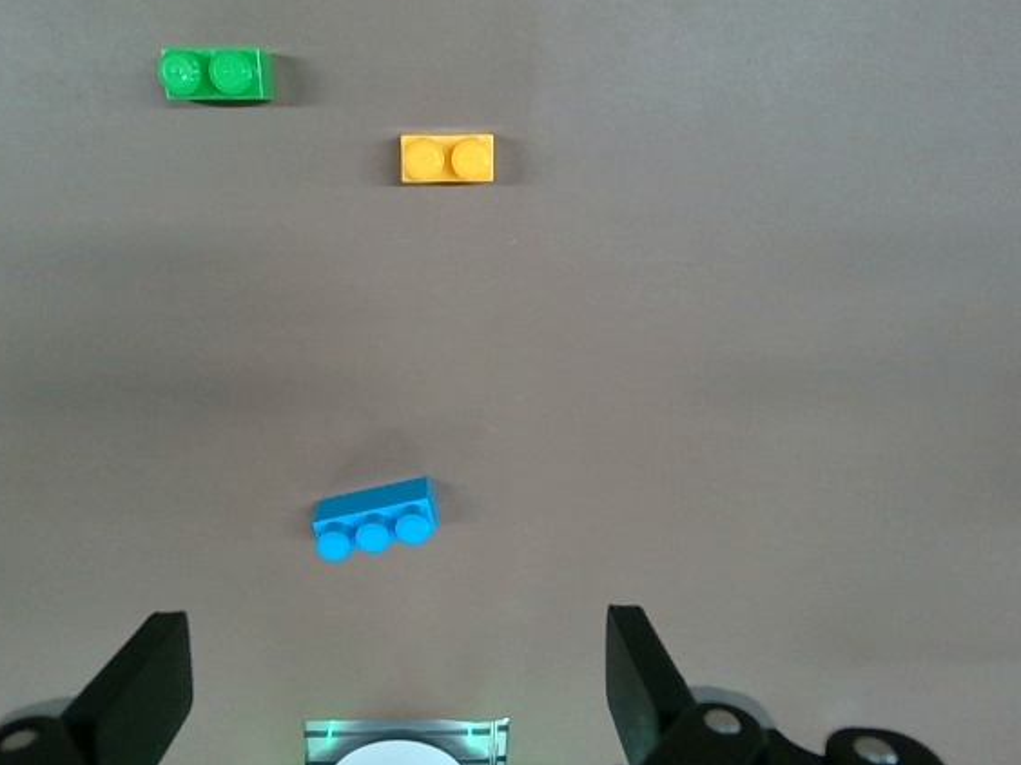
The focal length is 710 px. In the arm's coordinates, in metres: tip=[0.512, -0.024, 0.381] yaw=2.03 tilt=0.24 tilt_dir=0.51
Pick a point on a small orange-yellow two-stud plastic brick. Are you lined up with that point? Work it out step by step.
Small orange-yellow two-stud plastic brick: pixel (430, 156)
Spot straight below the gripper: (424, 270)
Offset right in the image ≈ 0.007 m
Offset up in the image ≈ 0.087 m
Image right, in the arm's axes = (cos(yaw), sin(yaw)) = (cos(2.03), sin(2.03)) = (-0.443, 0.896)
Image up, in the arm's axes = (-sin(yaw), cos(yaw)) = (-0.896, -0.443)
Move = offset right × image right + offset up × image up = 0.007 × (-0.443, 0.896) + 0.087 × (-0.896, -0.443) = (-0.081, -0.032) m
Goal = tip + move = (0.512, -0.024) + (-0.081, -0.032) = (0.431, -0.056) m
Length of the move = √((-0.081)² + (-0.032)²) = 0.087 m
Lined up (within 0.02 m)? 0.087 ≥ 0.02, so no
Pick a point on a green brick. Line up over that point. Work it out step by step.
Green brick: pixel (193, 71)
Spot straight below the gripper: (424, 270)
Offset right in the image ≈ -0.141 m
Offset up in the image ≈ 0.142 m
Image right, in the arm's axes = (cos(yaw), sin(yaw)) = (cos(2.03), sin(2.03)) = (-0.443, 0.896)
Image up, in the arm's axes = (-sin(yaw), cos(yaw)) = (-0.896, -0.443)
Move = offset right × image right + offset up × image up = -0.141 × (-0.443, 0.896) + 0.142 × (-0.896, -0.443) = (-0.065, -0.189) m
Goal = tip + move = (0.512, -0.024) + (-0.065, -0.189) = (0.447, -0.213) m
Length of the move = √((-0.065)² + (-0.189)²) = 0.200 m
Lined up already (within 0.02 m)? 0.200 ≥ 0.02, so no
